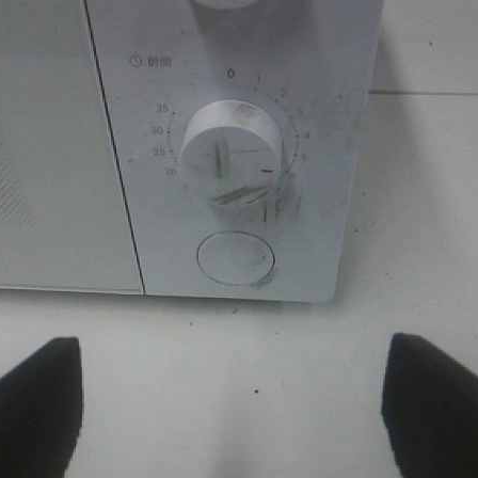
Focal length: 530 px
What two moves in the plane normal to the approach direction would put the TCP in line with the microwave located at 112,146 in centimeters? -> left: 4.4 / up: 3.1
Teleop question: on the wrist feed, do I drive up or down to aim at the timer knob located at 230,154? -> up
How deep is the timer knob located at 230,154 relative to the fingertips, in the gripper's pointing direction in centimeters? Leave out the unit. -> 8.1
